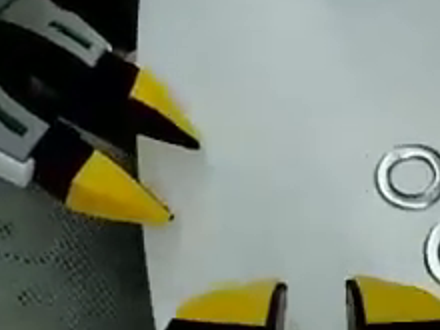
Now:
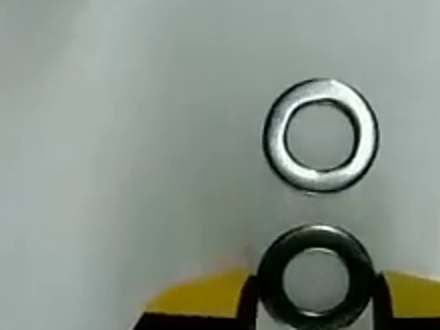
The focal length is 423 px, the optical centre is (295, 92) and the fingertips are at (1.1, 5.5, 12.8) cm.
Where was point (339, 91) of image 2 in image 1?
[409, 151]
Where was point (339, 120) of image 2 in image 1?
[418, 164]
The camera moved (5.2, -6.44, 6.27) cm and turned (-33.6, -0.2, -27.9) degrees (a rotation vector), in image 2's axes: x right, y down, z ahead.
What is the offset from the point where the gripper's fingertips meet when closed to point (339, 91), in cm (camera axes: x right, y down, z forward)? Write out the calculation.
Match in image 1: (409, 151)
Lens distortion: small
Corrected for the turn = (409, 151) rotated by (33.6, 0.2, 27.9) degrees = (437, -47)
Shift in y = -47 - 91 = -138 px
Pixels from centre = -47 - 92 = -139 px
Depth = (focal length · move down - pixels from centre · move ahead) / shift = (423 · (-6.44) - (-139) · 6.27) / (-138) = (-2724.12 - (-871.53)) / (-138) = -1852.59 / (-138) = 13.4 cm
Right of the camera = (x - centre x) · depth / focal length = (339 - 295) · 13.4 / 423 = 1.4 cm
Down from the camera = (y - centre y) · depth / focal length = (91 - 92) · 13.4 / 423 = 0.0 cm
From the fingertips = (right, down, depth) - fingertips = (1.4, 0.0, 13.4) - (1.1, 5.5, 12.8) = (0.3, -5.5, 0.6) cm
Would the fingertips close on that exact spot? no
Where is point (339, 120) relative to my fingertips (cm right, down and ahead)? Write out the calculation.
Match in image 1: (418, 164)
Lens distortion: small
Corrected for the turn = (418, 164) rotated by (33.6, 0.2, 27.9) degrees = (436, -30)
Shift in y = -30 - 120 = -150 px
Pixels from centre = -30 - 92 = -122 px
Depth = (focal length · move down - pixels from centre · move ahead) / shift = (423 · (-6.44) - (-122) · 6.27) / (-150) = (-2724.12 - (-764.94)) / (-150) = -1959.18 / (-150) = 13.1 cm
Right of the camera = (x - centre x) · depth / focal length = (339 - 295) · 13.1 / 423 = 1.4 cm
Down from the camera = (y - centre y) · depth / focal length = (120 - 92) · 13.1 / 423 = 0.9 cm
From the fingertips = (right, down, depth) - fingertips = (1.4, 0.9, 13.1) - (1.1, 5.5, 12.8) = (0.3, -4.6, 0.3) cm
Would the fingertips close on that exact spot? no
